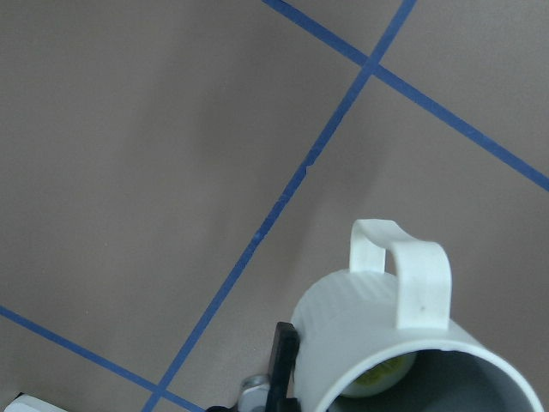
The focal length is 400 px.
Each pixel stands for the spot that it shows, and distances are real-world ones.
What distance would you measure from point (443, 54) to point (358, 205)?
0.487 feet

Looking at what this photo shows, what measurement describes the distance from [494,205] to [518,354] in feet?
0.55

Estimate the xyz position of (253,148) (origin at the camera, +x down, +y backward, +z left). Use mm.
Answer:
(-55, -363, 19)

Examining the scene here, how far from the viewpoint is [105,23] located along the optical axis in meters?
0.34

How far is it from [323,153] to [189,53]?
0.477ft

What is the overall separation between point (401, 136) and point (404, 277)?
0.25m

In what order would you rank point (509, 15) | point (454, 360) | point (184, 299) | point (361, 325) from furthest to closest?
point (184, 299)
point (509, 15)
point (454, 360)
point (361, 325)

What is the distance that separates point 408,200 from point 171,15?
0.27m

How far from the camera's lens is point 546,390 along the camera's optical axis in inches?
16.80

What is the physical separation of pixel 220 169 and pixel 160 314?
0.540 feet

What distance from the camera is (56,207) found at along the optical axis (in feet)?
1.25

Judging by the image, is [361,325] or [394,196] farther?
[394,196]

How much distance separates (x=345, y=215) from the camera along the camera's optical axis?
14.89 inches

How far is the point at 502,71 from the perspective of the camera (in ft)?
1.12

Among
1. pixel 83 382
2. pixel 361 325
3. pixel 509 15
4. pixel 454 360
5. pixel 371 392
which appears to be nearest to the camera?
pixel 361 325

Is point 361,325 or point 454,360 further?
point 454,360

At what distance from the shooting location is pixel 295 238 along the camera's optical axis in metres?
0.39

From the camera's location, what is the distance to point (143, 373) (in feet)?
1.41

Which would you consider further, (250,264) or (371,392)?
(250,264)

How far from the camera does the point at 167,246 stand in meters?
0.39

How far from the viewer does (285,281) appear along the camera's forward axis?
397 mm

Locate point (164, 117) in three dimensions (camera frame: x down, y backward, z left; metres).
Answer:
(-0.081, -0.357, 0.099)

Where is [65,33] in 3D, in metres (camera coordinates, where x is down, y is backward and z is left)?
(-0.149, -0.339, 0.179)
